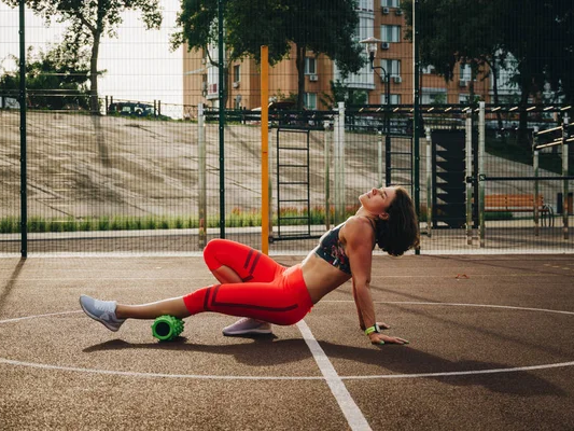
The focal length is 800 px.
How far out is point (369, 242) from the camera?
5.10 meters

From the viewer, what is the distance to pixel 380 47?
14854 millimetres

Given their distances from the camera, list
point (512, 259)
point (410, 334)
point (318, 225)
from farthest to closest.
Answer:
1. point (318, 225)
2. point (512, 259)
3. point (410, 334)

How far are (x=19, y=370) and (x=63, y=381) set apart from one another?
418 mm

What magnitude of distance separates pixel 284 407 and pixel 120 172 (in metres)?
22.3

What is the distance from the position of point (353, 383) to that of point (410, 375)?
373 millimetres

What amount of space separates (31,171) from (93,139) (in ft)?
10.1

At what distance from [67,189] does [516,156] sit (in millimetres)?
19137

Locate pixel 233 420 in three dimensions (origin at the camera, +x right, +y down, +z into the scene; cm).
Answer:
(-23, 87, 339)

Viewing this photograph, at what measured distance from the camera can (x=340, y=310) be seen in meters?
6.80

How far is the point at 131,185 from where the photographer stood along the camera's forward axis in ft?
79.8

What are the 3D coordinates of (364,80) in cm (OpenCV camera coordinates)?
(384, -669, 3961)

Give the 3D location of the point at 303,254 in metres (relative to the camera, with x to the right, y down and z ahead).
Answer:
(0.25, 0.61, 12.52)

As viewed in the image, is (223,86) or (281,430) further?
(223,86)

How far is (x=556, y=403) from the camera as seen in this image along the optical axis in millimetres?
3672

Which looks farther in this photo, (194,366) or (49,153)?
(49,153)

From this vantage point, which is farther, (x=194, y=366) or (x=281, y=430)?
(x=194, y=366)

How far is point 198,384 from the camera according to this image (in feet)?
13.3

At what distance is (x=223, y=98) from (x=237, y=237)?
576 centimetres

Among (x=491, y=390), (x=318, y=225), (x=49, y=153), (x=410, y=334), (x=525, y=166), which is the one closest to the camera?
(x=491, y=390)

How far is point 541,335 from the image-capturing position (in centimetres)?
551

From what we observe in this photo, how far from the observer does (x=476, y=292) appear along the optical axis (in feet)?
25.9

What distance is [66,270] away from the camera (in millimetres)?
10134
